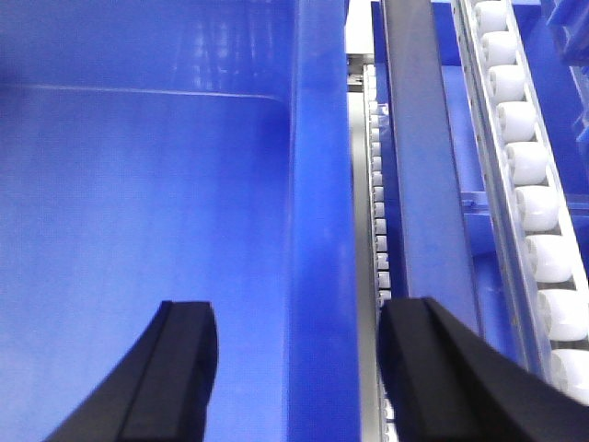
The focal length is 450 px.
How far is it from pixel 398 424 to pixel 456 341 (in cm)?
2.1

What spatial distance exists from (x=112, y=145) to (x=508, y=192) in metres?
0.273

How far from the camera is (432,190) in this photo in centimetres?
26.7

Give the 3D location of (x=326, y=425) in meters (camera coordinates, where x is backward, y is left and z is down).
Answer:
(-0.141, -0.010, 0.067)

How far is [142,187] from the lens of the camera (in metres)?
0.297

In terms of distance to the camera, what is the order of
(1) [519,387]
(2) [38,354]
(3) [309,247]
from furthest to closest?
(2) [38,354], (3) [309,247], (1) [519,387]

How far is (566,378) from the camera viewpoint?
26.0cm

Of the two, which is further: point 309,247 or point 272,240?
point 272,240

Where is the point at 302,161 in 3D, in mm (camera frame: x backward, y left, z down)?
(-177, -4, -18)

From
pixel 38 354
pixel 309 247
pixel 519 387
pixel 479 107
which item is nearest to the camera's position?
pixel 519 387

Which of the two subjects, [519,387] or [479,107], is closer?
[519,387]

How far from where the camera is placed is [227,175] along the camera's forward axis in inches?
12.04

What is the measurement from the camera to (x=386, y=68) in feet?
1.041

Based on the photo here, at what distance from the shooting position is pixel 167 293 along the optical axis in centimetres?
25.7

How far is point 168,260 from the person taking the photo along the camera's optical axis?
0.259 metres

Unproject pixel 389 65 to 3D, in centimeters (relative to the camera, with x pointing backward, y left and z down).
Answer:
(-31.5, -6.7, -9.8)

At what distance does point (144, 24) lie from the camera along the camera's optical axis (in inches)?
11.03

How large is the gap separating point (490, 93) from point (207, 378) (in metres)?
0.329

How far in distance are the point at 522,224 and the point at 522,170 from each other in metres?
0.040

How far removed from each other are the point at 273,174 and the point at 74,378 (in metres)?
0.173

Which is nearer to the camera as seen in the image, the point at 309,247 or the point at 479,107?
the point at 309,247

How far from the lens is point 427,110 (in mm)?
293

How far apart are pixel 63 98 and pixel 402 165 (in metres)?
0.244
